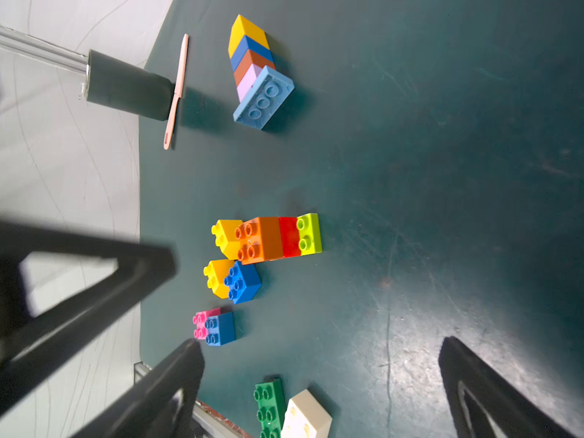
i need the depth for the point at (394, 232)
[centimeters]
16.0 centimeters.
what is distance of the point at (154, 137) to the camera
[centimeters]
60.3 centimeters.
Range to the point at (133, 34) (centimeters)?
63.3 centimeters.
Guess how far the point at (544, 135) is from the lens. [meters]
0.107 meters.
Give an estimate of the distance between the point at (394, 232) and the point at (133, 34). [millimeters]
784 millimeters.
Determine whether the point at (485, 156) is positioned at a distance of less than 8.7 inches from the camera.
Yes.
